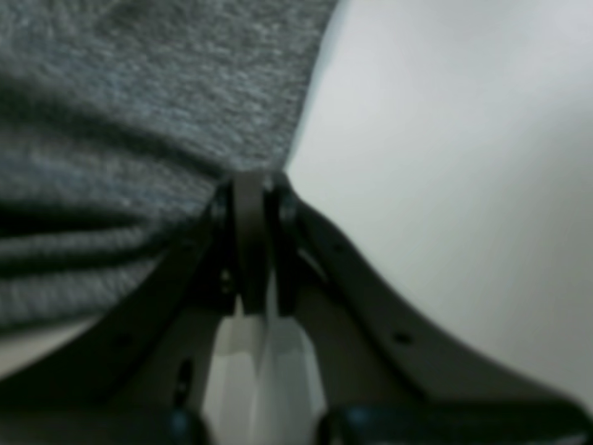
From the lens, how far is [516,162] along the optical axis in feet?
0.429

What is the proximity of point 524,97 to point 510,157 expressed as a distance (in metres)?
0.025

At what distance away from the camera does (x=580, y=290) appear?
0.127 m

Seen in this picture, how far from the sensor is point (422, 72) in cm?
13.2

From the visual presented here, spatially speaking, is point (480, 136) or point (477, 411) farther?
point (480, 136)

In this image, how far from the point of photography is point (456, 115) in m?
0.131

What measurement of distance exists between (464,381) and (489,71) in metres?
0.126

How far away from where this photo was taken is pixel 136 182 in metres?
0.112

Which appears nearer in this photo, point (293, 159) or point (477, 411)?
point (477, 411)

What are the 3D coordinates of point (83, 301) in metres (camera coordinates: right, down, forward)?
(-0.070, 0.026, 0.105)

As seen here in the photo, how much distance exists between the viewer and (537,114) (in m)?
0.134

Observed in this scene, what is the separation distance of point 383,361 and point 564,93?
0.458 ft

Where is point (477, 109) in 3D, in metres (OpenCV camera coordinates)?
(0.067, -0.042, 0.132)

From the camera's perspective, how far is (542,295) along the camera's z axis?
0.410 ft

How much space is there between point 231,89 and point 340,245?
0.074 metres

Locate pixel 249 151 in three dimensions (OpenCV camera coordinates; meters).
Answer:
(-0.017, -0.025, 0.120)

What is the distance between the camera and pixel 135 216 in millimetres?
109

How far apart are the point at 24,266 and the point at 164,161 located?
57 millimetres

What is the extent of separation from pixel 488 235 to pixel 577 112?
6.1 centimetres

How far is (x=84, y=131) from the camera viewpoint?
0.110 m
